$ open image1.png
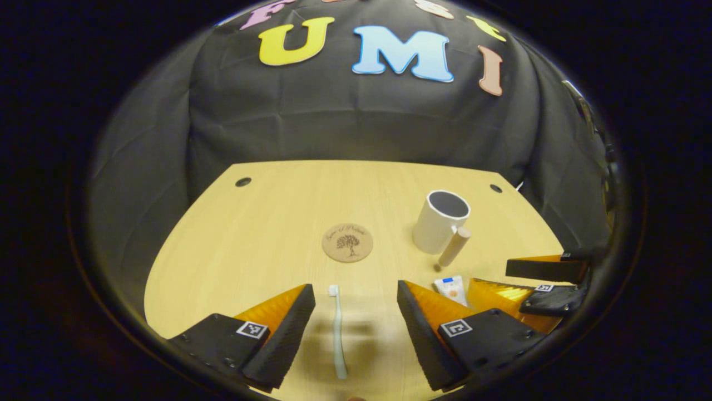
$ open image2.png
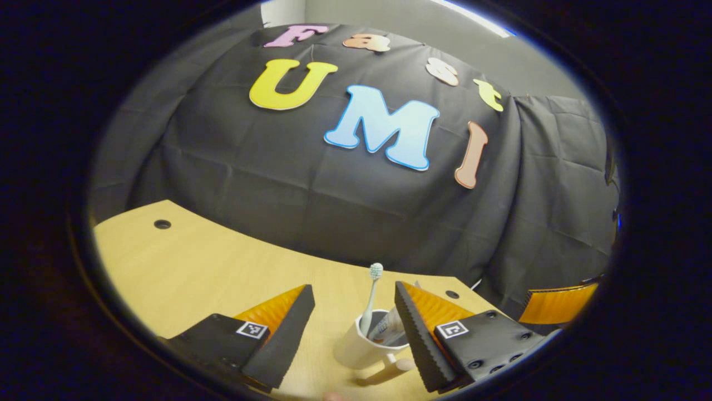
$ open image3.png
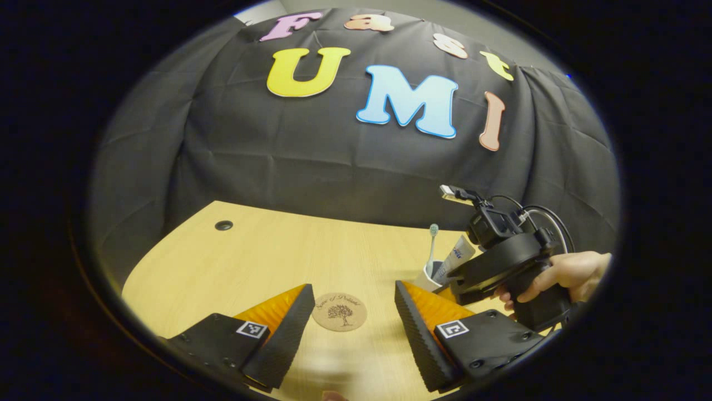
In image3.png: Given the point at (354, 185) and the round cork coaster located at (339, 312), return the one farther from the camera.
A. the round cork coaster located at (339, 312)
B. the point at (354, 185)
B
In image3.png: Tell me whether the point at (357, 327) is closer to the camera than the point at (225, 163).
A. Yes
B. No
A
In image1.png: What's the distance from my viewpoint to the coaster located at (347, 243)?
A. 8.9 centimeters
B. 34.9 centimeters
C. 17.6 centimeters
B
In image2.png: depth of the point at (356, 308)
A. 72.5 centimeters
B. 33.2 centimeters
B
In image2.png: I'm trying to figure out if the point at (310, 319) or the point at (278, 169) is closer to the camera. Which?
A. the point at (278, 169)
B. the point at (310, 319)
B
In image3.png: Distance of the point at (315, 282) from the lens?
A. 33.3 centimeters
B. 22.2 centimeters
A
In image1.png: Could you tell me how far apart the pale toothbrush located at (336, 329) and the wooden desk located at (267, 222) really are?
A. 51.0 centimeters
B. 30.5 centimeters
B
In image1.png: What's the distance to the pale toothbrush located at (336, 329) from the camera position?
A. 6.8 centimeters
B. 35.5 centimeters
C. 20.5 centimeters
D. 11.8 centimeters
C
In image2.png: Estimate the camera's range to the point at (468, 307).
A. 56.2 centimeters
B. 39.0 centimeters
B
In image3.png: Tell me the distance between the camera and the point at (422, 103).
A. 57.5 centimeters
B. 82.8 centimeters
A
